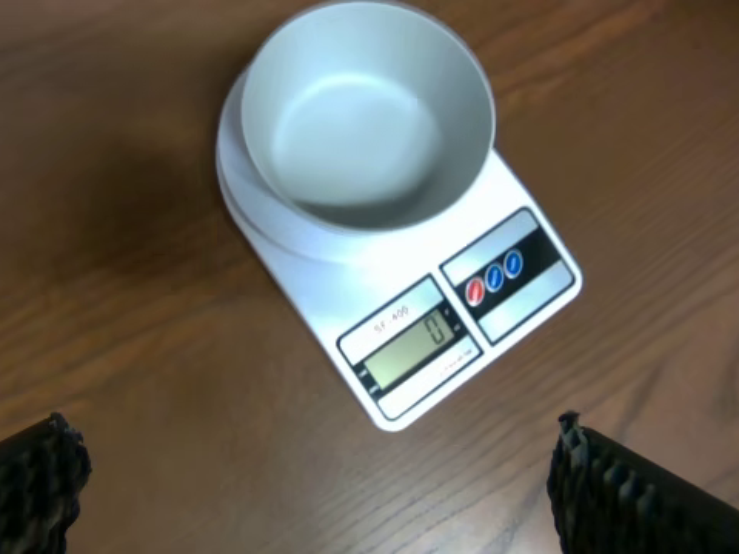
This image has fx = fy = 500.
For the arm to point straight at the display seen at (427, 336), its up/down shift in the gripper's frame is 8.1 cm down.
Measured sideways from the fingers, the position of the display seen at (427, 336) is 5.9 cm right.
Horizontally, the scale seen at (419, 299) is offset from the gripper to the right.
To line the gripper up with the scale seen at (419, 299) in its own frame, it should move 5.5 cm right and 6.3 cm down.
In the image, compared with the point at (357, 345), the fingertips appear lower.
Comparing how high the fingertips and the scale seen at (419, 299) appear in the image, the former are lower.
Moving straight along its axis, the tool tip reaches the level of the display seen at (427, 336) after 16.8 cm.
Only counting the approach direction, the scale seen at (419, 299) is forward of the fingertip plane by 17.7 cm.
